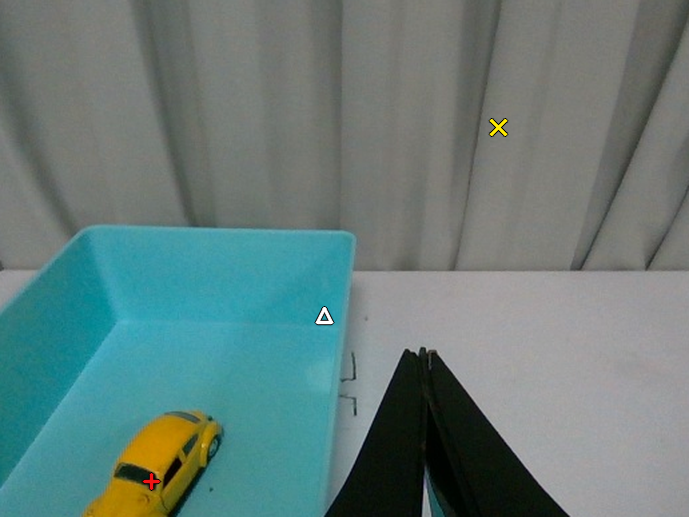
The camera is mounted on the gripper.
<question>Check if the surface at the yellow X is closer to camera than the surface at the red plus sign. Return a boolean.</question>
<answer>False</answer>
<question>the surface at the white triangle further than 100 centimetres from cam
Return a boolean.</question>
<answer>False</answer>
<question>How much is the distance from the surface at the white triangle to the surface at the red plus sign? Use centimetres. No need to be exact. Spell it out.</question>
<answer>Twenty-two centimetres</answer>
